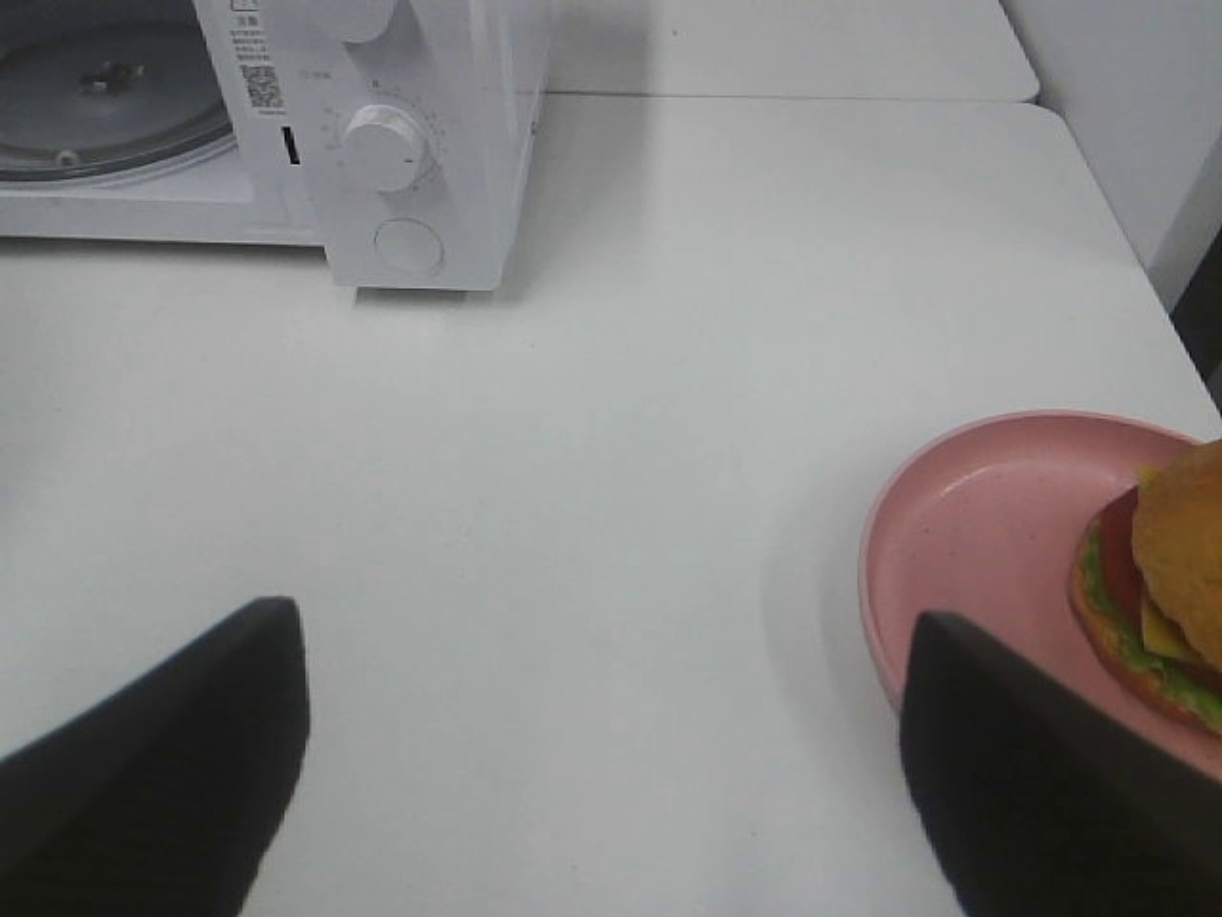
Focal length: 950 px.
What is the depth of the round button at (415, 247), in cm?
48.2
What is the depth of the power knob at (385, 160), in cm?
43.0
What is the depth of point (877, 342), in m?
0.505
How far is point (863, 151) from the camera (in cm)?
62.5
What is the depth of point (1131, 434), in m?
0.426
